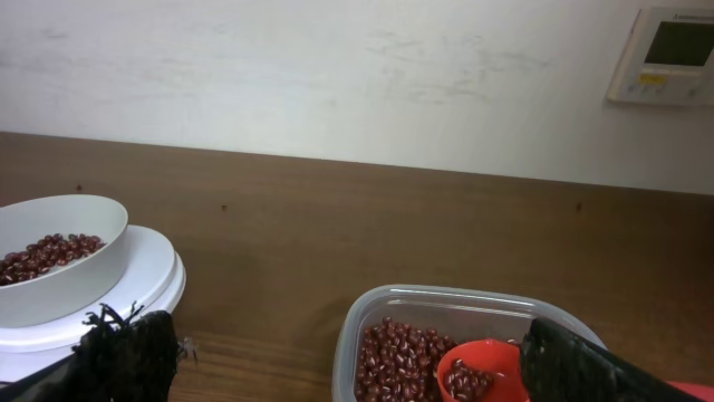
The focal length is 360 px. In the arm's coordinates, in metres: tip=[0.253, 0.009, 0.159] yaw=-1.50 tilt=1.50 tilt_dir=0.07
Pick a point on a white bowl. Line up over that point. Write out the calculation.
White bowl: at (38, 300)
Spot straight below the gripper: below the image
Gap right in the image: about -0.204 m
Gap up in the image: about 0.107 m
Image right, in the arm's axes = (cos(yaw), sin(yaw)) = (cos(-1.50), sin(-1.50)) = (0.071, -0.997)
Image up, in the arm's axes = (-sin(yaw), cos(yaw)) = (0.997, 0.071)
Move = gap right * image right + gap up * image up = -0.204 * (0.071, -0.997) + 0.107 * (0.997, 0.071) = (0.092, 0.211) m
Goal = tip + move = (0.253, 0.009) + (0.092, 0.211) = (0.345, 0.220) m
Length of the move = sqrt(0.092^2 + 0.211^2) = 0.230 m
Lined up before the move (within 0.02 m)? 0.230 >= 0.02, so no
